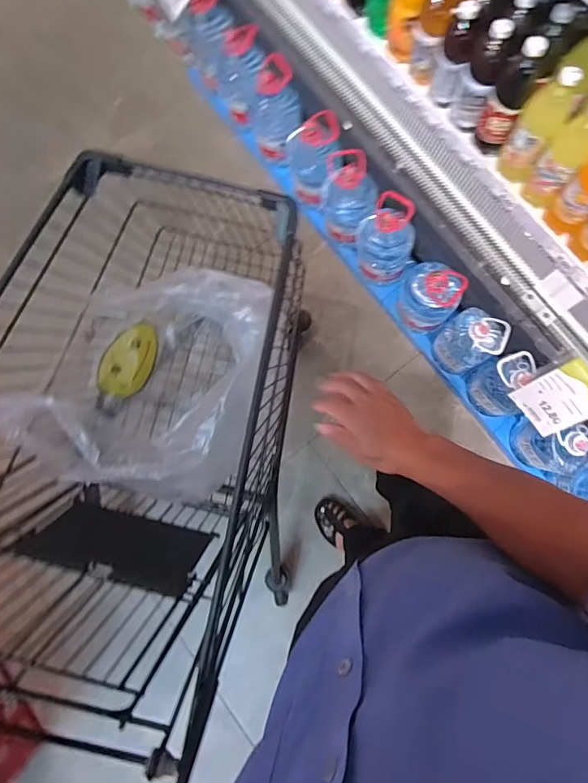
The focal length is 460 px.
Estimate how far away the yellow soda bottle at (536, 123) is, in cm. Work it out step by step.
Opposite edges: (580, 67), (500, 173)
Real span ≈ 28.7 cm
Span in the image = √((580 − 500)² + (173 − 67)²) = 133 px
Distance from the camera = focal length × real span ÷ span in the image = 460 × 28.7 ÷ 133 = 99.3 cm
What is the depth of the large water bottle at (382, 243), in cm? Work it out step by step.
Opposite edges: (387, 190), (387, 284)
Real span ≈ 26.0 cm
Span in the image = 284 − 190 = 94 px
Distance from the camera = focal length × real span ÷ span in the image = 460 × 26.0 ÷ 94 = 127.2 cm
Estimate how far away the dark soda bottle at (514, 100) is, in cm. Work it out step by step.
Opposite edges: (544, 35), (481, 150)
Real span ≈ 28.4 cm
Span in the image = √((544 − 481)² + (150 − 35)²) = 131 px
Distance from the camera = focal length × real span ÷ span in the image = 460 × 28.4 ÷ 131 = 99.7 cm
